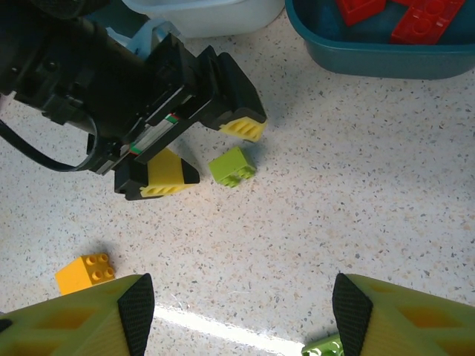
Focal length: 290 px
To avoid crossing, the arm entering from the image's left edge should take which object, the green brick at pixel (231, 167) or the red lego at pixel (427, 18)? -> the green brick
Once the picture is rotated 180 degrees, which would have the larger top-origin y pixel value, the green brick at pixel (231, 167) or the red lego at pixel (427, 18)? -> the red lego
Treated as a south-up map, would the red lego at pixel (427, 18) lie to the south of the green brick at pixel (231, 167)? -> yes
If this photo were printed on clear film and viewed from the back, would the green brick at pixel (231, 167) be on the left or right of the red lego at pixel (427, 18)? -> right
